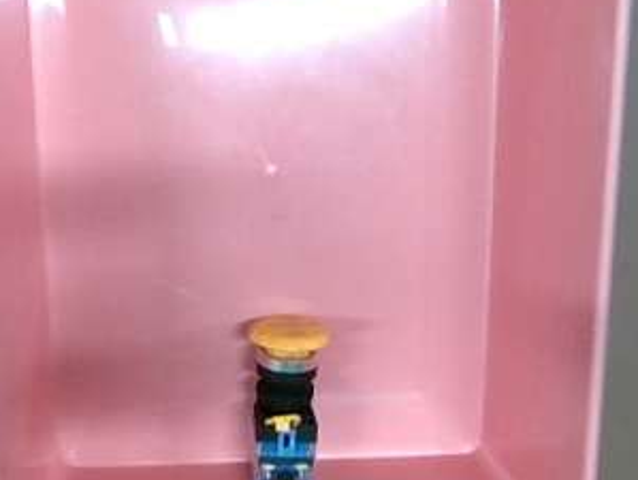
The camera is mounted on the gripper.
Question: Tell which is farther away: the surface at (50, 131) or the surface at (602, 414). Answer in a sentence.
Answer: That's the surface at (602, 414).

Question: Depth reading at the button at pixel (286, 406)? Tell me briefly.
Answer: Close to 0.393 metres.

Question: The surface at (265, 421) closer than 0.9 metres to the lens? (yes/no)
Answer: yes

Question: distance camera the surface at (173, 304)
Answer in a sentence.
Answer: That's 0.410 metres.

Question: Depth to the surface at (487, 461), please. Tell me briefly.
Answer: Looks like 0.425 metres.

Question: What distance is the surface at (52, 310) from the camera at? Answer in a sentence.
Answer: The camera is 0.402 metres from the surface at (52, 310).

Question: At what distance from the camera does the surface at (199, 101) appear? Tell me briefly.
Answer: 0.390 metres.

